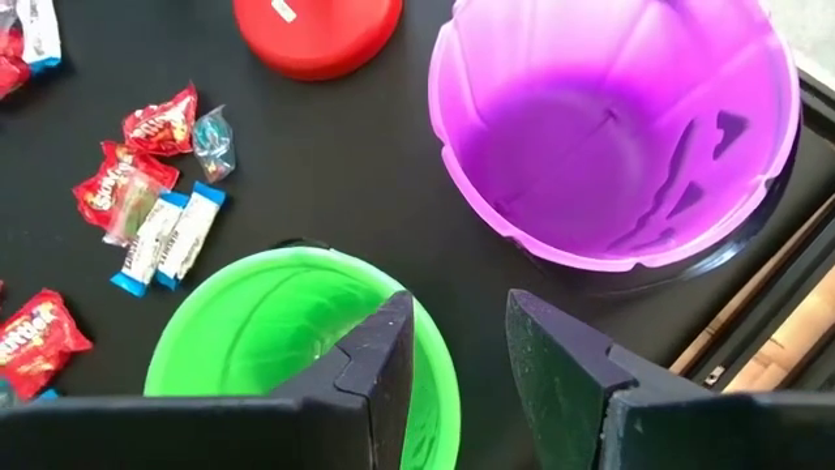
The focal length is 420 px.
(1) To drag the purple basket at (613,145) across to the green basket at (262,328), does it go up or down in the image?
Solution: down
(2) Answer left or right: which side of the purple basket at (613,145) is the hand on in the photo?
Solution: left
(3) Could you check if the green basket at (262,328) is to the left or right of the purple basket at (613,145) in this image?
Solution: left
